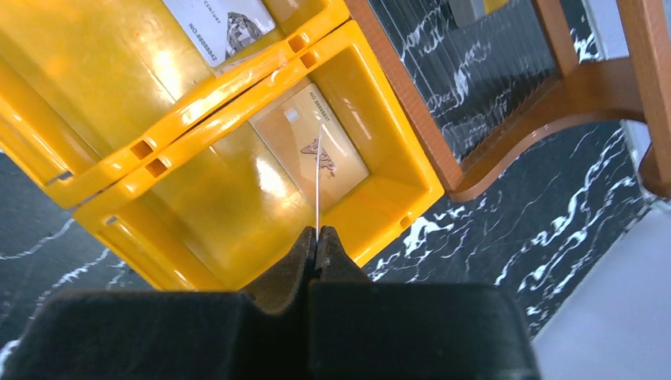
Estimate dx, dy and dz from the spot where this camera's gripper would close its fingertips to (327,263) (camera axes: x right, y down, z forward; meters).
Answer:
(0.005, 0.002, -0.052)

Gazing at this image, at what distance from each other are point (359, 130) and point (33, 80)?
0.629 feet

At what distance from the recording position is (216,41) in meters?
0.219

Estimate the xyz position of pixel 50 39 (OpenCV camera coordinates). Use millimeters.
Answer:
(-158, -85, 187)

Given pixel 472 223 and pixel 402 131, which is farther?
pixel 472 223

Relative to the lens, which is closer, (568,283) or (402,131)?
(402,131)

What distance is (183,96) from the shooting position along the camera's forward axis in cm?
21.8

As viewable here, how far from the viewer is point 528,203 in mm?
367

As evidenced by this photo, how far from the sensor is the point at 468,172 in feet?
0.978

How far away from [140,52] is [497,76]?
288mm

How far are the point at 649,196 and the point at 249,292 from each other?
58.0 centimetres

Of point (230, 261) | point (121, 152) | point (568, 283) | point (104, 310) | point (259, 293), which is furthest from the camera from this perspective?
point (568, 283)

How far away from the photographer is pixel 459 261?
0.342 m

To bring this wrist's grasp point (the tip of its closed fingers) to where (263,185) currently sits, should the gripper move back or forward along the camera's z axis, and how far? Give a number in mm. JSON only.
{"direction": "forward", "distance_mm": 101}

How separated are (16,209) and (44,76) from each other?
7.9cm

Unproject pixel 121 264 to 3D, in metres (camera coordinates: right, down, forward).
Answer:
(-0.142, 0.047, 0.225)

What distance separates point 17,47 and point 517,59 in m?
0.369

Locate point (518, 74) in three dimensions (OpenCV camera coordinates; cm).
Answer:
(17.2, -11.2, 32.1)

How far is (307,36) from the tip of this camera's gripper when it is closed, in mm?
98

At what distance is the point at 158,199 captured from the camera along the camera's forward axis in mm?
223

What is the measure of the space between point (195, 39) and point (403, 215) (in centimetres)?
17.1

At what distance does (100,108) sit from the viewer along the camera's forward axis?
20.2cm

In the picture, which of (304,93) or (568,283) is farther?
(568,283)

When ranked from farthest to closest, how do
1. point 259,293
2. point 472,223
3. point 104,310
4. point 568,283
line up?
1. point 568,283
2. point 472,223
3. point 259,293
4. point 104,310

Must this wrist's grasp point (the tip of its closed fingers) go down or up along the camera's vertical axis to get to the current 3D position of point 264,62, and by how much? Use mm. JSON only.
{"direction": "up", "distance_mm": 79}

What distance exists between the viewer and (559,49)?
1.029 feet

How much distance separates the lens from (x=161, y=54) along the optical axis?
0.687 feet
